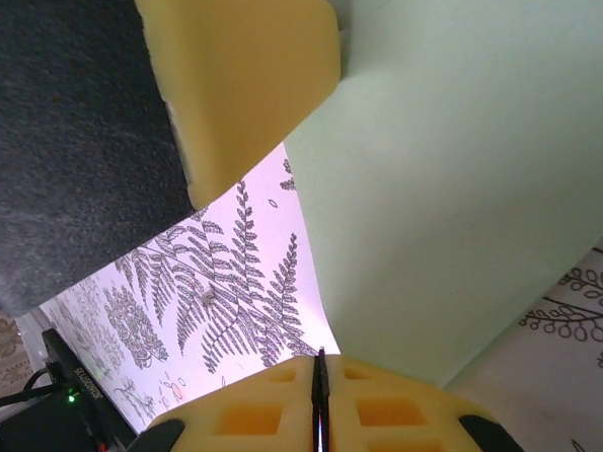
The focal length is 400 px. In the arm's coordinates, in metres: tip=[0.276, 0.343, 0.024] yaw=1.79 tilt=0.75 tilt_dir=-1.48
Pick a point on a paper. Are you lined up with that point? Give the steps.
Paper: pixel (475, 128)
Where the gripper would land if lowered straight down: (350, 348)
Error right in the picture: about 0.025 m
Error up in the picture: about 0.057 m
Picture right, in the arm's axes = (cos(yaw), sin(yaw)) = (cos(1.79), sin(1.79)) = (-0.217, 0.976)
Picture up, in the arm's axes = (-sin(yaw), cos(yaw)) = (-0.976, -0.217)
Move = error right * picture right + error up * picture up = 0.025 * (-0.217, 0.976) + 0.057 * (-0.976, -0.217) = (-0.061, 0.012) m
Goal = tip + move = (0.276, 0.343) + (-0.061, 0.012) = (0.215, 0.355) m
Distance to move = sqrt((-0.061)^2 + 0.012^2) = 0.062 m
Lined up (within 0.02 m)? 0.062 >= 0.02, so no
